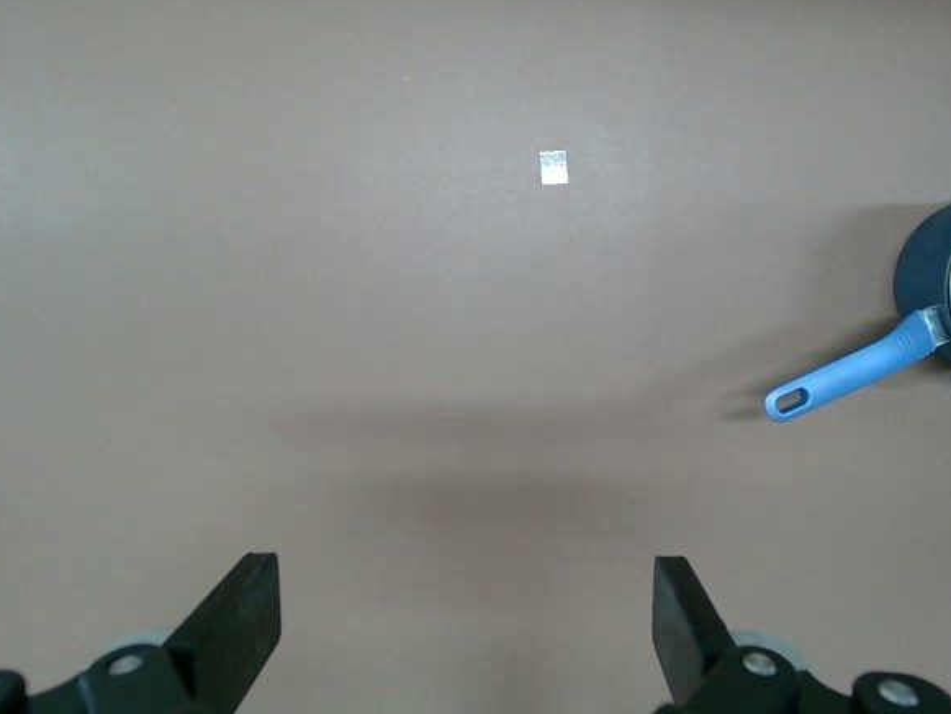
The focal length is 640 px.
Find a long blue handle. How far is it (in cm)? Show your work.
Location: (909, 344)
Edge pixels: (769, 417), (930, 329)
Span in the image = sqrt((930 - 769)^2 + (417 - 329)^2) = 183 px
Physical span: about 15.9 cm
Depth = focal length * physical span / span in the image = 640 * 15.9 / 183 = 55.6 cm
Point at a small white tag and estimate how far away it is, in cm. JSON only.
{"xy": [554, 161], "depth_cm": 59.2}
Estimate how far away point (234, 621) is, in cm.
12.6
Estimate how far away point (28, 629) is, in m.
0.634
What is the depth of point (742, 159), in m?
0.591
